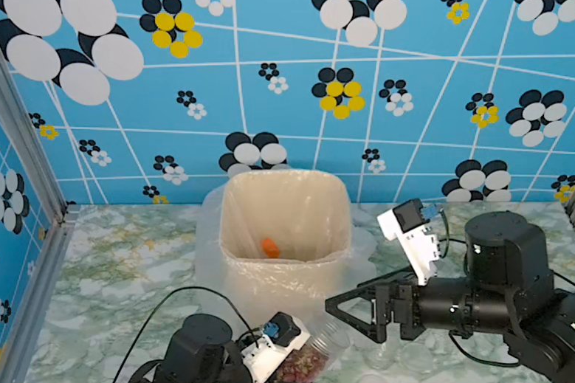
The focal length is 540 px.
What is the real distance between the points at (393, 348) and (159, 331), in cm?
44.0
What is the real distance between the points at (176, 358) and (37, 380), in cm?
51.6
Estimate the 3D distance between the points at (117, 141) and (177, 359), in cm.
68.4
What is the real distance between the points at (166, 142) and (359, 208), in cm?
44.8
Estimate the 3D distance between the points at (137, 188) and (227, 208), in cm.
43.0
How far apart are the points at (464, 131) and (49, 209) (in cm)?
92.6
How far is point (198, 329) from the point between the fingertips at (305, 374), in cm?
21.3
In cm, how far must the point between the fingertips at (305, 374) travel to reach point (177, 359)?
22.9
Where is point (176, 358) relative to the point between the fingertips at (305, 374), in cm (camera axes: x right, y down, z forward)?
-14.6, -5.4, -16.8
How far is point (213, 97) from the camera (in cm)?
106.1
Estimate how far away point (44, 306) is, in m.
1.084
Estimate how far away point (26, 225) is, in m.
1.147
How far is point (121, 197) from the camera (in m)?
1.263
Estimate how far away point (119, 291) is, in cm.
109.1
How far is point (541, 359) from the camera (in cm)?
48.2
